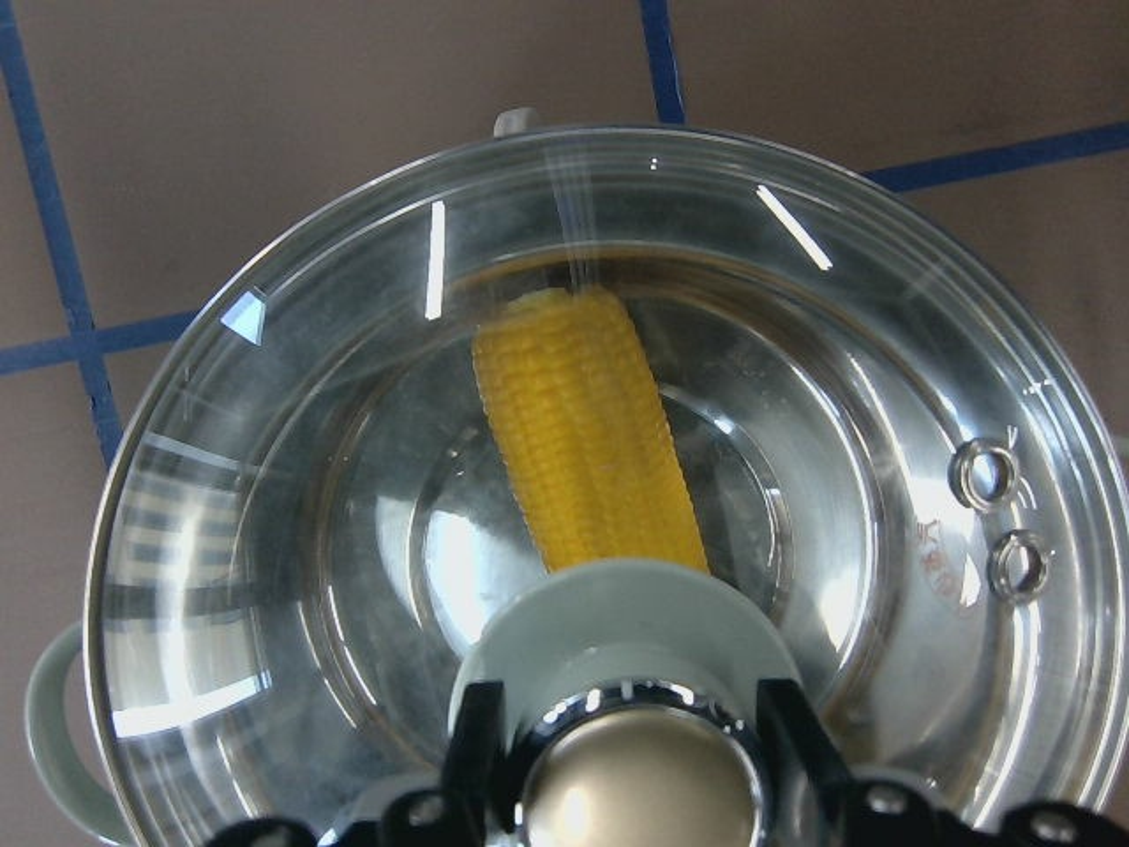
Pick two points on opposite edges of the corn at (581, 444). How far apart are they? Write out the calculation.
Real size ≈ 5.0 cm
Endpoints: (507, 468), (667, 418)
Size in the image = sqrt((667 - 507)^2 + (468 - 418)^2) = 168 px
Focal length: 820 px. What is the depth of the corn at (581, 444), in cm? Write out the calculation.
Distance from the camera = focal length * real size / size in the image = 820 * 5.0 / 168 = 24.4 cm
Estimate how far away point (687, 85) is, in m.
0.308
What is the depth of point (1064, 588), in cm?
19.6
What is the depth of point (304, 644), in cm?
23.8
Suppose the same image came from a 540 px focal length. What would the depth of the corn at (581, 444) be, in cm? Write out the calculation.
Distance from the camera = focal length * real size / size in the image = 540 * 5.0 / 168 = 16.1 cm
